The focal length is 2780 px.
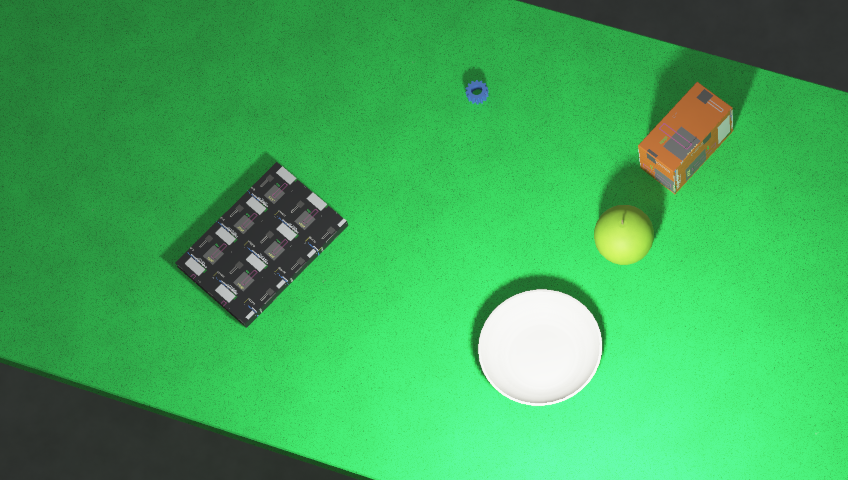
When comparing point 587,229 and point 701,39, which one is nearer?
point 587,229

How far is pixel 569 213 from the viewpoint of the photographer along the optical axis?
12.495ft

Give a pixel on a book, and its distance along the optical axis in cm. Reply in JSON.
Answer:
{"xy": [261, 244], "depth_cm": 382.8}

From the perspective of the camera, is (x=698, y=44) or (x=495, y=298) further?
(x=698, y=44)

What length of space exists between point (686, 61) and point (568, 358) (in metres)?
0.469

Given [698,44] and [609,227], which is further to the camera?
[698,44]

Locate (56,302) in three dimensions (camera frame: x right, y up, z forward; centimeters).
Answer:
(-50.8, -8.6, 384.6)

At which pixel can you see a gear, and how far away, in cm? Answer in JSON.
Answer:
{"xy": [477, 97], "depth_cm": 387.8}

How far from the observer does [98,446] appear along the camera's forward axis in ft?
15.025

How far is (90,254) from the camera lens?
3868mm

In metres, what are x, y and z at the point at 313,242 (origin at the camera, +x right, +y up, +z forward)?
(-0.152, -0.003, 3.820)

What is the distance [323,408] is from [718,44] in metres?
1.308

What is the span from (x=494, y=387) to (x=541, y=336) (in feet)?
0.354

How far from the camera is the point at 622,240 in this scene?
3.708m

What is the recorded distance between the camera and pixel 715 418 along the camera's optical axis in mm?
3669

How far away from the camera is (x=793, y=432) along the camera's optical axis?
364.9 centimetres

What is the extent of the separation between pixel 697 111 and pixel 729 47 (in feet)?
3.254

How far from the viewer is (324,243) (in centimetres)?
381.8

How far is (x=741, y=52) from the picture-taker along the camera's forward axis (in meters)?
4.724
